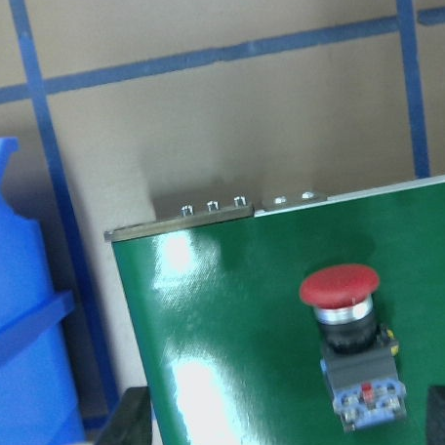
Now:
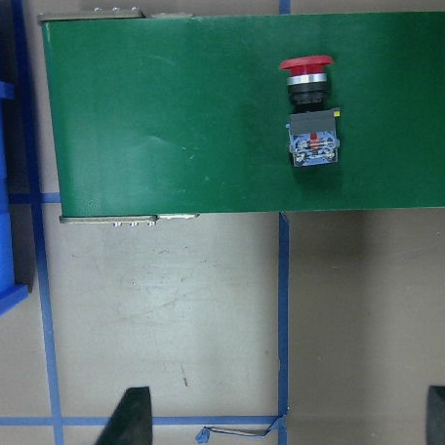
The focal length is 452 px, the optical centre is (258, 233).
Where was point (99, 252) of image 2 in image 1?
out of view
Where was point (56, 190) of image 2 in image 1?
hidden
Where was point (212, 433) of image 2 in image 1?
out of view
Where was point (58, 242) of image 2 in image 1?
out of view
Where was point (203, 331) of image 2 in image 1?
out of view
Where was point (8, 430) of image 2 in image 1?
out of view
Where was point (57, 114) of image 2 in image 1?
[149, 356]
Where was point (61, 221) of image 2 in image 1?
out of view
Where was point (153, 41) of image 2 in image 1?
[271, 241]
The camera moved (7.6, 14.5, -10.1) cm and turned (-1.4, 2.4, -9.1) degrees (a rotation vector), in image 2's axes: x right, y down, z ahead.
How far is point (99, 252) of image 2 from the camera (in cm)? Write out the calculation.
Same point in image 1: out of view, so can't triangulate
Depth by eye ≈ 44.8 cm
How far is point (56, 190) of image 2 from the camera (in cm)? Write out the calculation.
Same point in image 1: hidden, so can't triangulate
Depth by eye ≈ 43.6 cm
